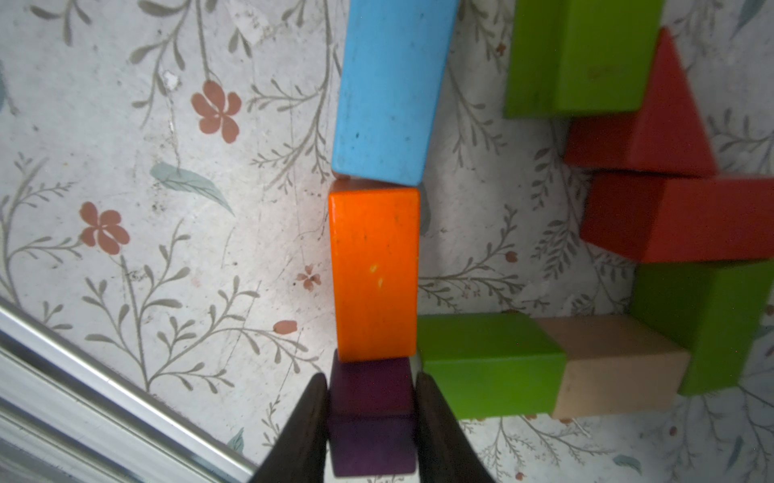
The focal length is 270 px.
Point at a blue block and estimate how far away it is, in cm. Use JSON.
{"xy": [399, 32], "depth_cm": 7.3}
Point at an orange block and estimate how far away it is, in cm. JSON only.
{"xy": [372, 208], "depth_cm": 8.5}
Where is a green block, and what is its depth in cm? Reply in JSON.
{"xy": [493, 361], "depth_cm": 10.7}
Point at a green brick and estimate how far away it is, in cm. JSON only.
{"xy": [584, 44], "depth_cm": 7.8}
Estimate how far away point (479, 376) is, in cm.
10.8
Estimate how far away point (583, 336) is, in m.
0.12
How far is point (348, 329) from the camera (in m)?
0.10
